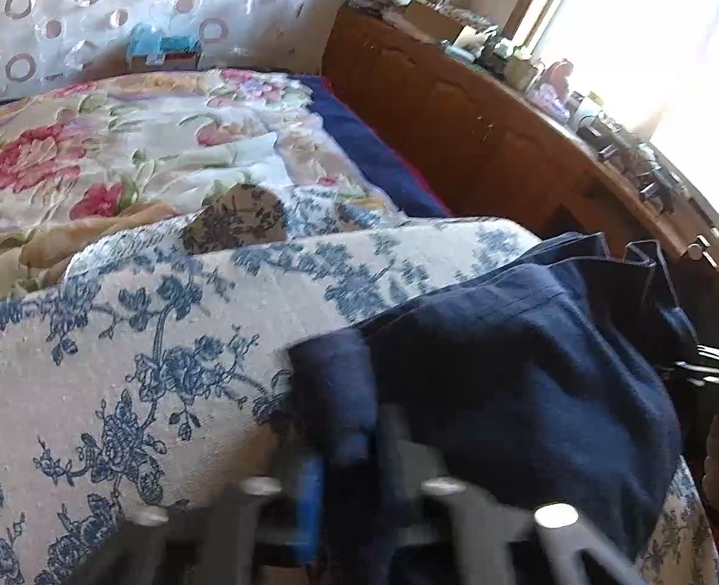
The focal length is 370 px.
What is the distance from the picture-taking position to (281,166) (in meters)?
0.707

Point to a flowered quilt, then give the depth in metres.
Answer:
(58, 160), 0.522 metres

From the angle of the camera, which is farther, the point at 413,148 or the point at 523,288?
the point at 413,148

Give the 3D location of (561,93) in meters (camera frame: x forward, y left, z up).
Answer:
(1.090, -0.749, 0.755)

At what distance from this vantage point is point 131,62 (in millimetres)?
1077

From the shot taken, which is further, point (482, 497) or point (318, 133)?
point (318, 133)

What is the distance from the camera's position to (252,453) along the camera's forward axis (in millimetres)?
115

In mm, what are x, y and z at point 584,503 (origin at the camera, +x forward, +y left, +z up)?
(86, -71, -64)

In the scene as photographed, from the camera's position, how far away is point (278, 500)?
69 millimetres

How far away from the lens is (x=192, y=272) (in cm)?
15.2

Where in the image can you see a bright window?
[691, 51]

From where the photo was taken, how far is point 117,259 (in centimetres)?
38.5

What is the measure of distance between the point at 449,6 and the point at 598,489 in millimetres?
1884

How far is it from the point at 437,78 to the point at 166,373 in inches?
57.38

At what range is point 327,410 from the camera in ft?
0.349

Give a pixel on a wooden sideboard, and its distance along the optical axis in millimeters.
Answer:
(480,118), 1154 millimeters

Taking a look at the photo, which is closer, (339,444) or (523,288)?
(339,444)

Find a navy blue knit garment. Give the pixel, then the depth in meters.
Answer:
(516, 365), 0.119 meters

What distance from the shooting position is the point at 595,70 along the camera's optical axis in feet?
3.693

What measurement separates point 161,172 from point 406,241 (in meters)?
0.554

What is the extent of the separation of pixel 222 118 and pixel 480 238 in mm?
761
